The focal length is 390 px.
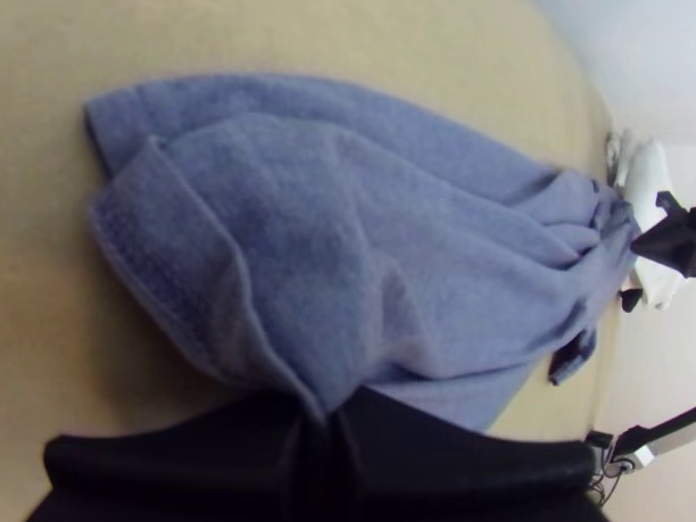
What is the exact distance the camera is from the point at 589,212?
1.206 ft

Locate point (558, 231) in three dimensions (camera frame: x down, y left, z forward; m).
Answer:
(-0.025, -0.169, 0.282)

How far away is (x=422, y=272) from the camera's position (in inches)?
5.73

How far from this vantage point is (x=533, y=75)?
30.1cm

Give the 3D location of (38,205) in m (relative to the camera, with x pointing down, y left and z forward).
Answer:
(-0.015, 0.076, 0.074)

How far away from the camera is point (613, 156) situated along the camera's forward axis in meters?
0.57

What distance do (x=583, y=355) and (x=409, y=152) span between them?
30.3 cm

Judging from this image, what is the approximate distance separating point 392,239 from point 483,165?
0.10 meters

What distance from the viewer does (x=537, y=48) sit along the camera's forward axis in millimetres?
320

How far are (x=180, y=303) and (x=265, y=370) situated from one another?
27 millimetres

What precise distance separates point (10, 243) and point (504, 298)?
0.20 m

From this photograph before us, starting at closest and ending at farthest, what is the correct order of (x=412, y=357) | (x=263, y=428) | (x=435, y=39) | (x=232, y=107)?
1. (x=263, y=428)
2. (x=232, y=107)
3. (x=412, y=357)
4. (x=435, y=39)

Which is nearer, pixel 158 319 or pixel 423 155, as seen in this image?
pixel 158 319

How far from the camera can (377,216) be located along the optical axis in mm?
131

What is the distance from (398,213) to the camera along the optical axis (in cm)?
13.8

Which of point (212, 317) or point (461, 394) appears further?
point (461, 394)

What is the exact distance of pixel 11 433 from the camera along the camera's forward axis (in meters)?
0.07

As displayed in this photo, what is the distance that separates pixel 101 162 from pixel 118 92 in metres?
0.02

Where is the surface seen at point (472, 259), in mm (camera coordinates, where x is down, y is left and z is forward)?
(-1, -55, 168)

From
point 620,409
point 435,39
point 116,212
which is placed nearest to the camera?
point 116,212

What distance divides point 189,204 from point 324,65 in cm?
8.3

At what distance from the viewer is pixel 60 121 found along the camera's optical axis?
7.6 cm

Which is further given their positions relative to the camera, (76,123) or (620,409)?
(620,409)
